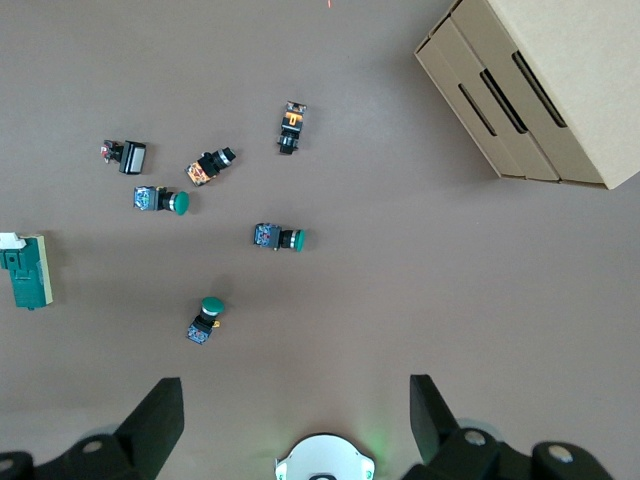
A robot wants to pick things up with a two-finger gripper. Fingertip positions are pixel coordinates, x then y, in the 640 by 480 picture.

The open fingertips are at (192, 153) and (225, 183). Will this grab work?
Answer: Yes

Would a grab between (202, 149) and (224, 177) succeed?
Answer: Yes

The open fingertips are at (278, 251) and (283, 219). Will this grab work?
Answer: Yes

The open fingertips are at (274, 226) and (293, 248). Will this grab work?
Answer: No

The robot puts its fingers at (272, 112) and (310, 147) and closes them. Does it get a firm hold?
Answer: Yes

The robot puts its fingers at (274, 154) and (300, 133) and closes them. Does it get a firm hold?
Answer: No

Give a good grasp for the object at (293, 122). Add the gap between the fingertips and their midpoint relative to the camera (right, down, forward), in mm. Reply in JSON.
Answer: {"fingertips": [[277, 126], [307, 133]], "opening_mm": 49, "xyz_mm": [-47, -176, 608]}

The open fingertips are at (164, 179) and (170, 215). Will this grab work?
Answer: Yes

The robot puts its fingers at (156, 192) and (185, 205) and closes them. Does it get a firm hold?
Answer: No

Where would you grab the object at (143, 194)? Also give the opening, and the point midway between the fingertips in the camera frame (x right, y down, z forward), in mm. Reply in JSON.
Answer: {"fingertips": [[164, 214], [165, 181]], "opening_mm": 55, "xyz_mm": [-258, -71, 632]}

